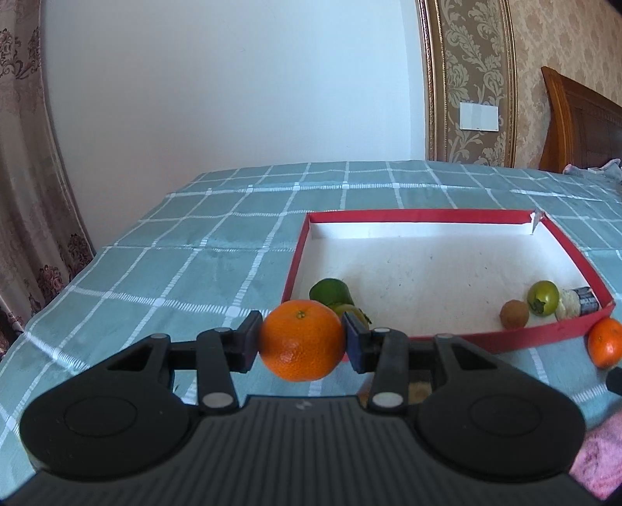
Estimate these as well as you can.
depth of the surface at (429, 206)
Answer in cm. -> ~41.7 cm
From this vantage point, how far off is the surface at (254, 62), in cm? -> ~70.8 cm
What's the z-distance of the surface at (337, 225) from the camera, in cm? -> ~34.4 cm
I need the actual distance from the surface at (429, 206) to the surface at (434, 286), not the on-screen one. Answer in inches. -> ~7.9 in
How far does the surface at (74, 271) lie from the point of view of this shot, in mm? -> ~836 mm
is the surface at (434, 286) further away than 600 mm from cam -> no
